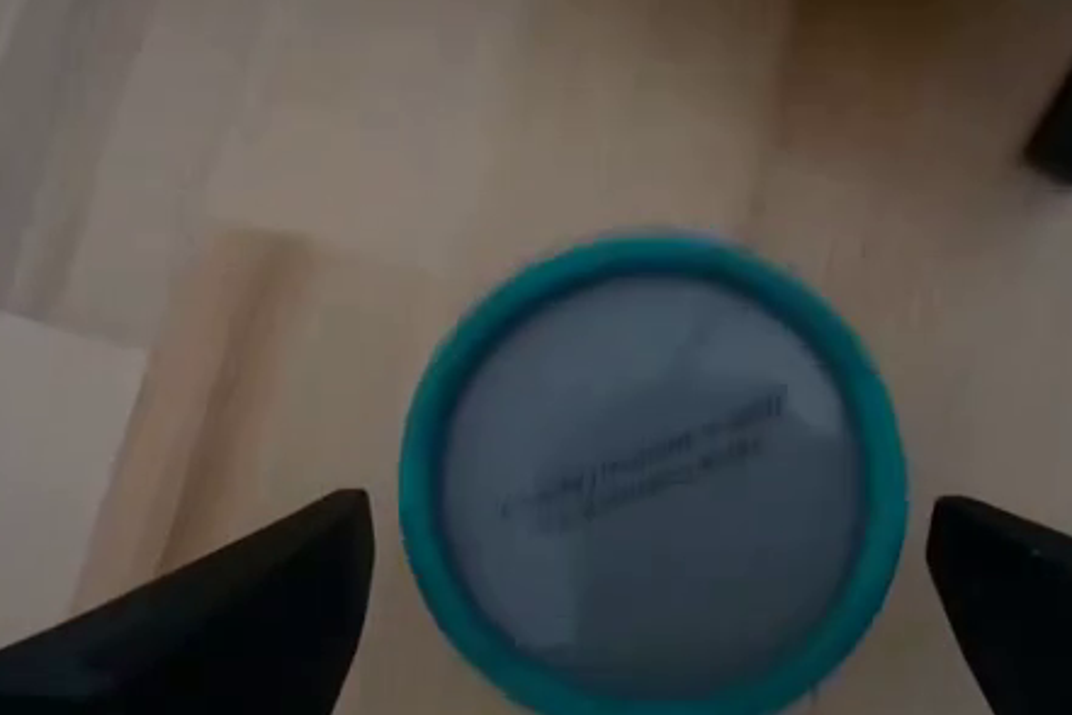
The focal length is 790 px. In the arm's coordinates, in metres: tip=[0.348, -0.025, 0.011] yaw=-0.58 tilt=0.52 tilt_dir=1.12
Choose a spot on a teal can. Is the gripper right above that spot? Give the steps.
Teal can: at (650, 485)
Spot straight below the gripper: (671, 538)
Error right in the image ~ -0.003 m
Error up in the image ~ 0.006 m
Image right, in the arm's axes = (cos(yaw), sin(yaw)) = (cos(-0.58), sin(-0.58)) = (0.836, -0.548)
Image up, in the arm's axes = (-sin(yaw), cos(yaw)) = (0.548, 0.836)
Move = error right * image right + error up * image up = -0.003 * (0.836, -0.548) + 0.006 * (0.548, 0.836) = (0.001, 0.007) m
New position = tip + move = (0.348, -0.025) + (0.001, 0.007) = (0.349, -0.018) m
Distance to move = sqrt(0.001**2 + 0.007**2) = 0.007 m
Lined up (within 0.02 m)? 0.007 < 0.02, so yes
